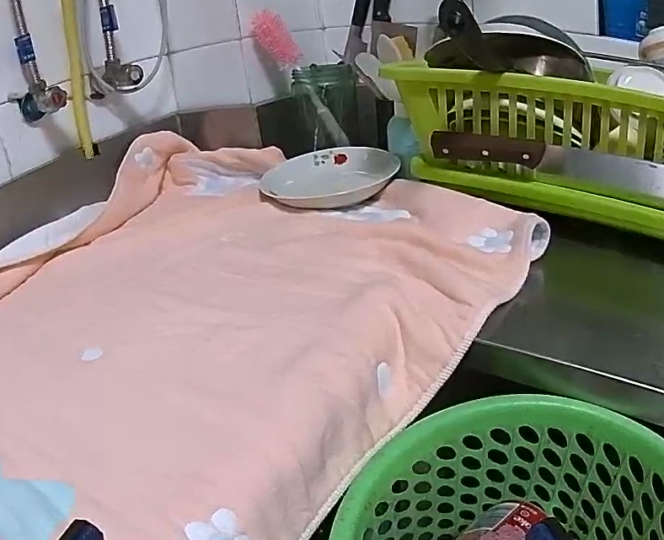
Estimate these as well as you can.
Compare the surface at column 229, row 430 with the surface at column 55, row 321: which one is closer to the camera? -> surface at column 229, row 430
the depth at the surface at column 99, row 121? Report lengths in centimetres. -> 72
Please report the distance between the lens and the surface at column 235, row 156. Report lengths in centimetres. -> 76
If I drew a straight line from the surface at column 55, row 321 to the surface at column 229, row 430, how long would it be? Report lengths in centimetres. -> 27
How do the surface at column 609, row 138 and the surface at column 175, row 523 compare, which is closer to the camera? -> surface at column 175, row 523
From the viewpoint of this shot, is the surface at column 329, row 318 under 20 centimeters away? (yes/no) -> no
